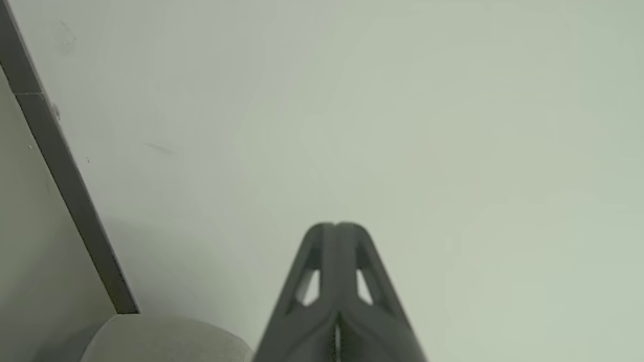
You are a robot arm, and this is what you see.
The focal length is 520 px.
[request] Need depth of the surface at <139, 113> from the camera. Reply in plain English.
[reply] The surface at <139, 113> sits 76.6cm from the camera.
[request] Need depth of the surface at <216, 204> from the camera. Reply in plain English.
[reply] The surface at <216, 204> sits 85.0cm from the camera.
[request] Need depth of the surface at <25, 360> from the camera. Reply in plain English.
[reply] The surface at <25, 360> sits 78.5cm from the camera.
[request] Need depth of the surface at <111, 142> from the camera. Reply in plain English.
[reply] The surface at <111, 142> sits 79.9cm from the camera.
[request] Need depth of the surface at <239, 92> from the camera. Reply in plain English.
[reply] The surface at <239, 92> sits 73.0cm from the camera.
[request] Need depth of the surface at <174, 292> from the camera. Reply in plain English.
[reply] The surface at <174, 292> sits 97.7cm from the camera.
